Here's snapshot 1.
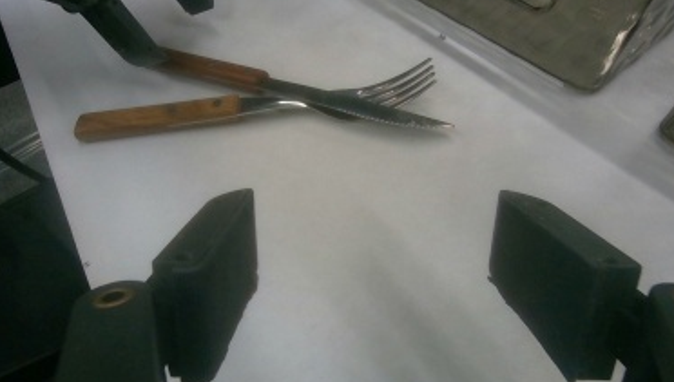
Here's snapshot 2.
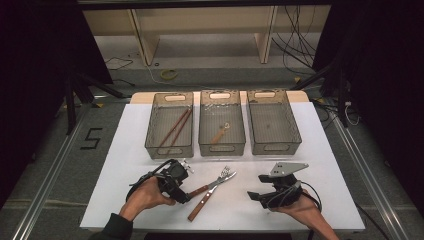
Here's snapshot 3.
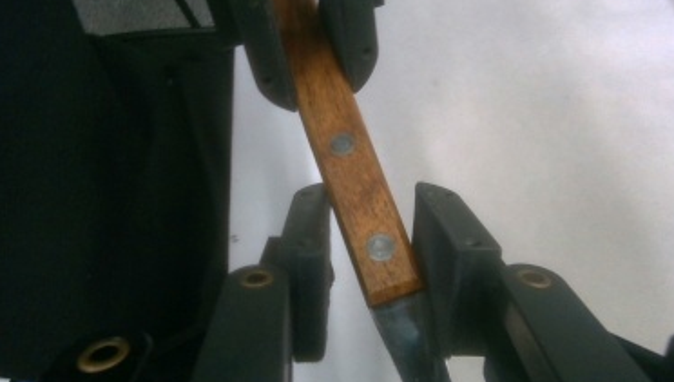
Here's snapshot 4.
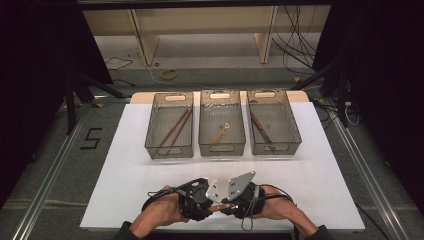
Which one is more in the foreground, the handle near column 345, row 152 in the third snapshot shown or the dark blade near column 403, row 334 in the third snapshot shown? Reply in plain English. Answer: the dark blade
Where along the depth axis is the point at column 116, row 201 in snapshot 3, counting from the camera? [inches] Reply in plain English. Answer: 6.7 in from the camera.
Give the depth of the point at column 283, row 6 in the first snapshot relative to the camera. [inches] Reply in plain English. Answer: That's 10.7 in.
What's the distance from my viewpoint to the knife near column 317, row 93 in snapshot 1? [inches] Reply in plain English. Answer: Around 8.3 in.
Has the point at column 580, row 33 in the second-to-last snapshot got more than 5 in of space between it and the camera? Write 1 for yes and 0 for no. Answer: 1
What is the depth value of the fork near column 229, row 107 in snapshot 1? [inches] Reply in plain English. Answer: Estimated at 8.2 in.
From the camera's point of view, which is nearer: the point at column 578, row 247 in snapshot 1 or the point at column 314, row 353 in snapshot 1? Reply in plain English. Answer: The point at column 578, row 247 in snapshot 1 is closer to the camera.
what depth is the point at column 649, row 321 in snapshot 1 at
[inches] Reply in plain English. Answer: About 2.4 in.
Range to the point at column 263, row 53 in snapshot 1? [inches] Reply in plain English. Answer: Close to 9.8 in.
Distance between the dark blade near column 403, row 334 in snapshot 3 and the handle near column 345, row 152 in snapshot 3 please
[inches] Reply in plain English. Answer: Around 1.6 in, point to point.
